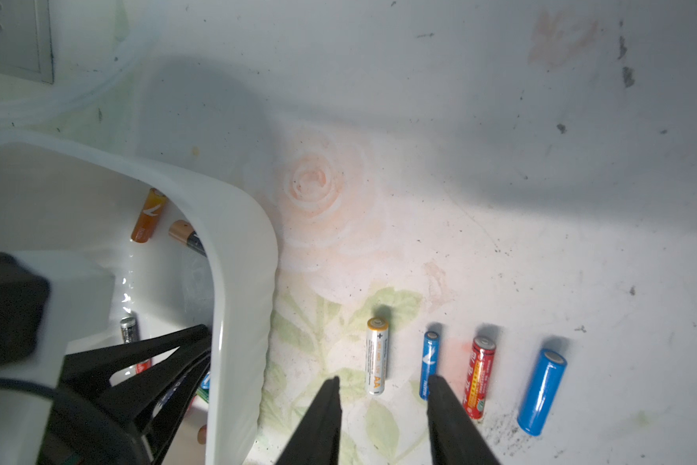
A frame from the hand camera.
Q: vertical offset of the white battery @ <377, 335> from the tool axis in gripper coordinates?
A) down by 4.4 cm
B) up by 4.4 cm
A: A) down by 4.4 cm
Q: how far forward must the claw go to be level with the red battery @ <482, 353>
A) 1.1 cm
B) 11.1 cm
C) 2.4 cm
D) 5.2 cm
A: D) 5.2 cm
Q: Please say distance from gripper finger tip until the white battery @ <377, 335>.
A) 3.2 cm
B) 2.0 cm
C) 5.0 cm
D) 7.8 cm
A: D) 7.8 cm
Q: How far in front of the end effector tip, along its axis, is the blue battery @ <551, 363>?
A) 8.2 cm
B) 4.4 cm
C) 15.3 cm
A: B) 4.4 cm
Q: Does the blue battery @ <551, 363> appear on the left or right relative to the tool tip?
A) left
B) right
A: B) right
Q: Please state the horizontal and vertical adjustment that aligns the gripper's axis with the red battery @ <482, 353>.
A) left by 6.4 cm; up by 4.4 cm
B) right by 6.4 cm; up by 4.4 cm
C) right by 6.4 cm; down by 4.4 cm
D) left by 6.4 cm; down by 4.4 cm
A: C) right by 6.4 cm; down by 4.4 cm
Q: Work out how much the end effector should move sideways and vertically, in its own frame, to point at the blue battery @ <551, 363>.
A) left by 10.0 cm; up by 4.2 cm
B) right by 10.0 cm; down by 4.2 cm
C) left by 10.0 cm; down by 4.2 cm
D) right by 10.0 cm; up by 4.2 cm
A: B) right by 10.0 cm; down by 4.2 cm
